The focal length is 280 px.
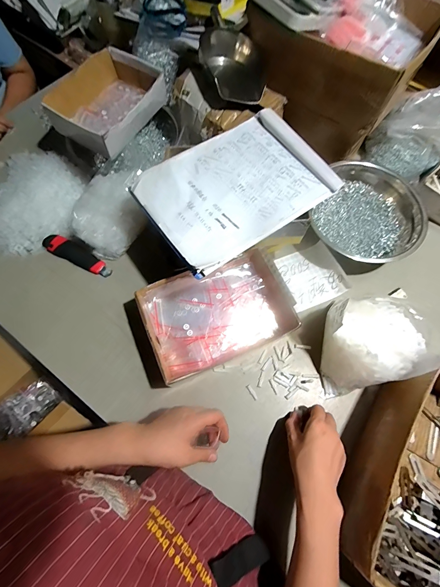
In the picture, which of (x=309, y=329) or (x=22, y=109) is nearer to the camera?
(x=309, y=329)

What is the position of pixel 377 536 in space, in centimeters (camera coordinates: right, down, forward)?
(19.1, 29.6, 33.6)

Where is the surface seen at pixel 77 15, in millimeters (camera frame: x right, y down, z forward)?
(-445, -871, 866)

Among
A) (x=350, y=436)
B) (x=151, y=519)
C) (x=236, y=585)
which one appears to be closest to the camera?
(x=151, y=519)

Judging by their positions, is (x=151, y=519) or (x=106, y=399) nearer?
(x=151, y=519)

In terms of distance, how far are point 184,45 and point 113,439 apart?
801 mm

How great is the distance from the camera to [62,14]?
85.1 cm

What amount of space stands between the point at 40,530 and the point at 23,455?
17.4 cm

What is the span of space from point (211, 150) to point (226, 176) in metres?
0.061

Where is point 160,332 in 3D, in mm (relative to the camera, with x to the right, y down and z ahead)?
(-109, 71, 507)

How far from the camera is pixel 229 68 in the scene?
59.0 centimetres

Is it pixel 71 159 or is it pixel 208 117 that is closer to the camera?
pixel 208 117

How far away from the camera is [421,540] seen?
0.412 metres

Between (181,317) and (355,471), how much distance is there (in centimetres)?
38.2

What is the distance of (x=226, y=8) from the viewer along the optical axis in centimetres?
67.0

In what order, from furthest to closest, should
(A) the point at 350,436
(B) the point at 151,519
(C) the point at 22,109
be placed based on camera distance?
1. (C) the point at 22,109
2. (A) the point at 350,436
3. (B) the point at 151,519

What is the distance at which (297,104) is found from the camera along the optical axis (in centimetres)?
63.3

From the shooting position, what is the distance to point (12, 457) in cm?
33.4

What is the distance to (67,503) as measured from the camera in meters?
0.234

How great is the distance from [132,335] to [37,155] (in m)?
0.522

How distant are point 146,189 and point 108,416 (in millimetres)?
398

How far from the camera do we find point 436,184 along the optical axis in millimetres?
669

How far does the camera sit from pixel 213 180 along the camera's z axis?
477 mm
